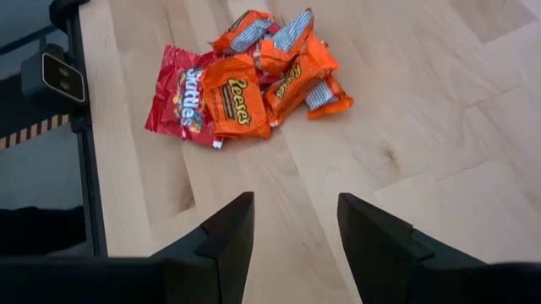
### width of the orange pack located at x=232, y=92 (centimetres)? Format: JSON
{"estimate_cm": 4.9}

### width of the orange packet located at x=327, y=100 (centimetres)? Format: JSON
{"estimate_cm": 3.7}

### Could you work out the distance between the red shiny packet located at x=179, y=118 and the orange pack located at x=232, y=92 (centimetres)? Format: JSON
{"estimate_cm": 5.5}

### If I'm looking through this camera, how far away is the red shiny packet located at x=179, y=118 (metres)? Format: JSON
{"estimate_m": 0.251}

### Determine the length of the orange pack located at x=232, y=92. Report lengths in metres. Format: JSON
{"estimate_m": 0.071}

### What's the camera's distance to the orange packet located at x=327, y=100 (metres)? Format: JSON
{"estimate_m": 0.234}

